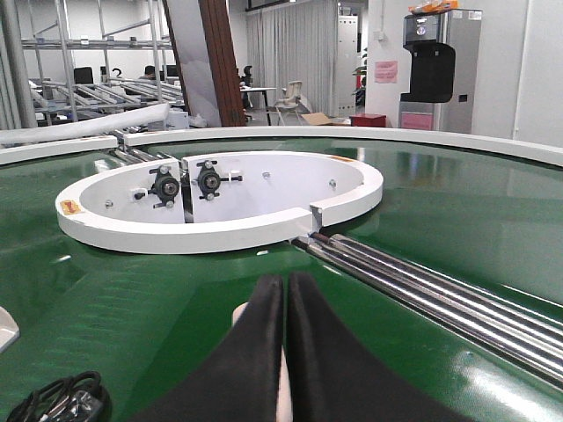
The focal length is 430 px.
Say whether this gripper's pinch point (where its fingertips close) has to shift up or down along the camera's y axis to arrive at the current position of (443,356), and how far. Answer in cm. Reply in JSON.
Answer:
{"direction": "down", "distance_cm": 12.0}

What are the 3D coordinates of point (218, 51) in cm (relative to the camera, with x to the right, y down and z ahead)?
(-29.3, -67.1, 203.5)

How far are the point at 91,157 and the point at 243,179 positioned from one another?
0.544 m

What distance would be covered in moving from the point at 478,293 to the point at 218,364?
0.509 metres

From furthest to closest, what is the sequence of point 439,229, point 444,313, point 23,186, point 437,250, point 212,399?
point 23,186
point 439,229
point 437,250
point 444,313
point 212,399

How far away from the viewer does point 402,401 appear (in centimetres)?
6.2

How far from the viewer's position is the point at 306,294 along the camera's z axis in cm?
10.4

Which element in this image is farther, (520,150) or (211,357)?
(520,150)

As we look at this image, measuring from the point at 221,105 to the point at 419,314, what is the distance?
1.786 m

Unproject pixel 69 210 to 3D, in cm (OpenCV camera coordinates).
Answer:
(-35.1, 2.6, 72.3)

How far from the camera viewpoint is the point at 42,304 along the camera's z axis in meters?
0.510

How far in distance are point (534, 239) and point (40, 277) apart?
707 millimetres

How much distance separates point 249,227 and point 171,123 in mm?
1519

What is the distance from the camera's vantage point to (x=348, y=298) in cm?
50.8

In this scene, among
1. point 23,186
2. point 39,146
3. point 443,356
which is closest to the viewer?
point 443,356

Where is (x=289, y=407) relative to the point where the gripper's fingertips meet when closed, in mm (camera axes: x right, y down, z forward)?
(6, 120, 187)

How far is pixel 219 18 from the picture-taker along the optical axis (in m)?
1.998

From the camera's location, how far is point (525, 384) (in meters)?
0.365

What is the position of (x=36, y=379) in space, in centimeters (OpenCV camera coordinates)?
(-21.9, 16.6, 39.1)

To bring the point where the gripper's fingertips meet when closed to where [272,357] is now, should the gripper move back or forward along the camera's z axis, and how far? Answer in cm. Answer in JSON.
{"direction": "back", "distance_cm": 4.2}

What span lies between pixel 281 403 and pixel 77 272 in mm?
395

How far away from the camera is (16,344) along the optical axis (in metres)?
0.437

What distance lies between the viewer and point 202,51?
2085 mm

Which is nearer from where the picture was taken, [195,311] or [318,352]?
[318,352]

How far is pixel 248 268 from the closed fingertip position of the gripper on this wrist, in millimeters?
473

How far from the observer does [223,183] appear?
1.161m

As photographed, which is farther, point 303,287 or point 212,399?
point 303,287
